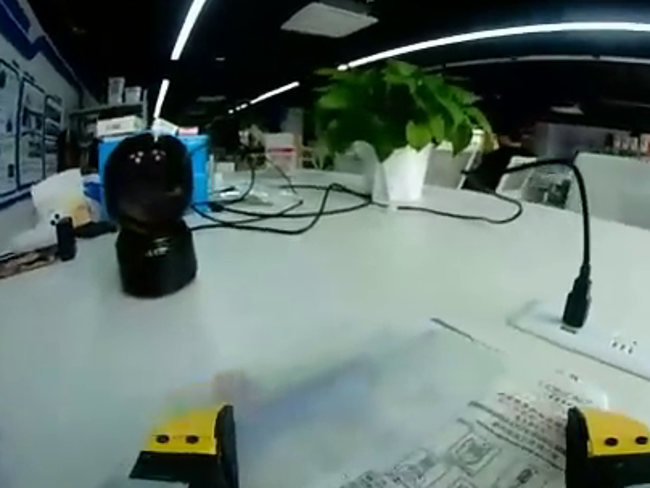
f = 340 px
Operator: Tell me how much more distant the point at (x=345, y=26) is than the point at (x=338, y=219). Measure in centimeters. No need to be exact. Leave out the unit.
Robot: 310
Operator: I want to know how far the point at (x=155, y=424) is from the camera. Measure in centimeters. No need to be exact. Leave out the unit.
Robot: 13
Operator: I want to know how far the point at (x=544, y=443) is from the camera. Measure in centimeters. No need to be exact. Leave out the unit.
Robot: 10
